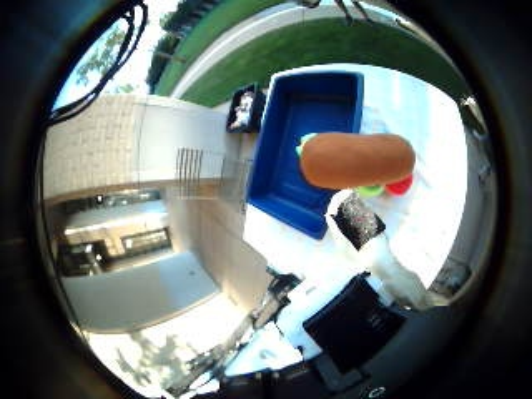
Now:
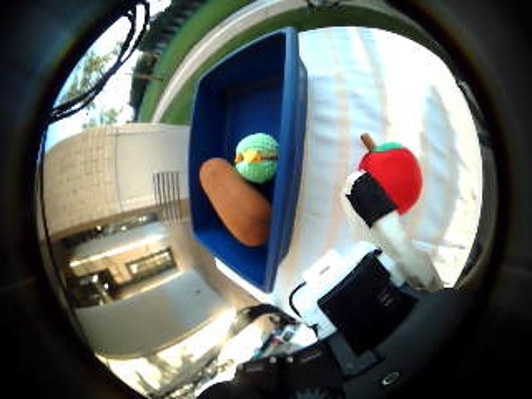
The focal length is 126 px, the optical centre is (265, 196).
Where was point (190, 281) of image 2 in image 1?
[184, 263]
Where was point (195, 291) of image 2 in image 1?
[189, 273]
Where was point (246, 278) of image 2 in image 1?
[303, 232]
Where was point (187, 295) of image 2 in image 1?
[179, 275]
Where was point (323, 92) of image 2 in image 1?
[365, 118]
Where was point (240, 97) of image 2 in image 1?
[302, 102]
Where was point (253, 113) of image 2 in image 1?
[313, 118]
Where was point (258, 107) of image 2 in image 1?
[318, 114]
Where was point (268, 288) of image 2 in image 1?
[321, 237]
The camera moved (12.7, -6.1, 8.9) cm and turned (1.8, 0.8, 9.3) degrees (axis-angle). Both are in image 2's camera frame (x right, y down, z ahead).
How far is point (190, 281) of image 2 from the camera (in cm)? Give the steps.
In image 1: (184, 263)
Lens distortion: too large to triangulate
Depth ≈ 309.2 cm
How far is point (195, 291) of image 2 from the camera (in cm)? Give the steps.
In image 1: (189, 273)
Lens distortion: too large to triangulate
Depth ≈ 275.9 cm
